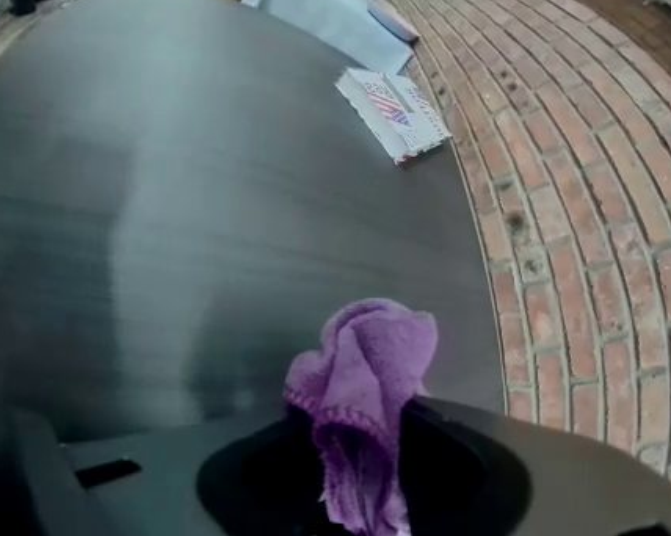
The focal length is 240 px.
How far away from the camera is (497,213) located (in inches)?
16.94

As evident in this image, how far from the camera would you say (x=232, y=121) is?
0.714 ft

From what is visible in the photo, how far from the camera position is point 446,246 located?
1.192 ft

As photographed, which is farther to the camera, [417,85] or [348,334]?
[417,85]

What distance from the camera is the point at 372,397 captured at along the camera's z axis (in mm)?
78

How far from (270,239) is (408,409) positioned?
17.2 centimetres

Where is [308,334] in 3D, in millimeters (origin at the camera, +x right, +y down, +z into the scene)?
(-24, 56, 196)

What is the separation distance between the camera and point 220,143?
20.4 cm

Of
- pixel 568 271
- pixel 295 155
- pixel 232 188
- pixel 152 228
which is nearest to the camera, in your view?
pixel 152 228

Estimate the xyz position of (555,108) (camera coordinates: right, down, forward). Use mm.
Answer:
(457, -354, 322)

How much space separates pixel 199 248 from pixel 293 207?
95 millimetres

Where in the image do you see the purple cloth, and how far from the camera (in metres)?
[364,370], 0.087 metres

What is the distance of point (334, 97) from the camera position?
0.33 meters

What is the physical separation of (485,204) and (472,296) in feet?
0.77

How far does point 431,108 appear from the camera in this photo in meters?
0.46

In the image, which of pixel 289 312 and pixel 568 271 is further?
pixel 568 271

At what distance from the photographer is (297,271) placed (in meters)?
0.21

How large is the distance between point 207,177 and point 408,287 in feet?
0.80
